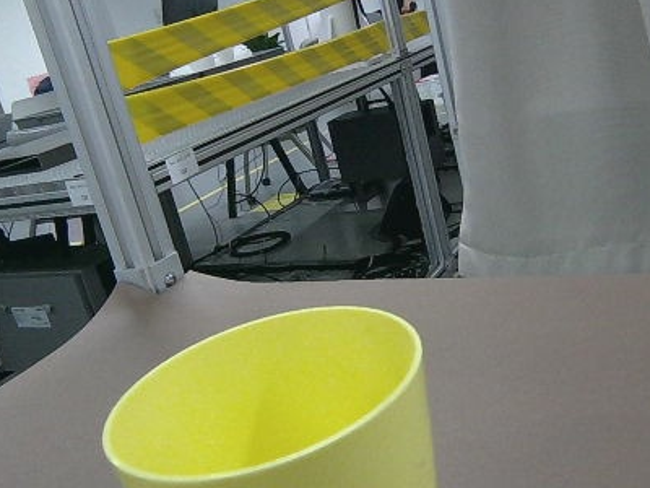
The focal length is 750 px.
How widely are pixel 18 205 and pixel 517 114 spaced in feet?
3.475

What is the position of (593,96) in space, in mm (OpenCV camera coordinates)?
(343, -188, 935)

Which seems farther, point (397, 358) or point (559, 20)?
point (559, 20)

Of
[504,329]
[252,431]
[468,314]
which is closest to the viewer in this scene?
[252,431]

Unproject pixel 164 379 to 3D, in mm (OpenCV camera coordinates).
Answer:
(-43, 37, 212)

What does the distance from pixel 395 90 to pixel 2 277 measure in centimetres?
126.7

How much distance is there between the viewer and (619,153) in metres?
0.943

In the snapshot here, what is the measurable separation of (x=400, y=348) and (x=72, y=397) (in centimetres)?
28.6

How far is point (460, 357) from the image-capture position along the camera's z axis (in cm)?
35.8

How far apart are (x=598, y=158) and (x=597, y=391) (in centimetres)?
72.0

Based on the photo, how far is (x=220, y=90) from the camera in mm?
1623

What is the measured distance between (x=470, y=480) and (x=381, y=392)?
82 millimetres

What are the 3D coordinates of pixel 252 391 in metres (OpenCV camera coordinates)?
(-0.021, 0.043, 0.227)

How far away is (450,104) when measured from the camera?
3.382ft

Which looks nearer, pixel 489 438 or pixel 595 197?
pixel 489 438

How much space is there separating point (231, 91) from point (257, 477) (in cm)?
155.5

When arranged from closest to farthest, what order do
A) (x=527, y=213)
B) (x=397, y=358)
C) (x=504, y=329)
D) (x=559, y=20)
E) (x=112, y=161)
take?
(x=397, y=358), (x=504, y=329), (x=112, y=161), (x=559, y=20), (x=527, y=213)

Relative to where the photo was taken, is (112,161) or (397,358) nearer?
(397,358)

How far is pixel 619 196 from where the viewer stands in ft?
3.159

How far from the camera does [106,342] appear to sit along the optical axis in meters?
0.494

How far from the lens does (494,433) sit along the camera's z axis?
29.5cm

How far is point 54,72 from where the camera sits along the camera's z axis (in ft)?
1.626

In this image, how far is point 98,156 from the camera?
50.8 cm
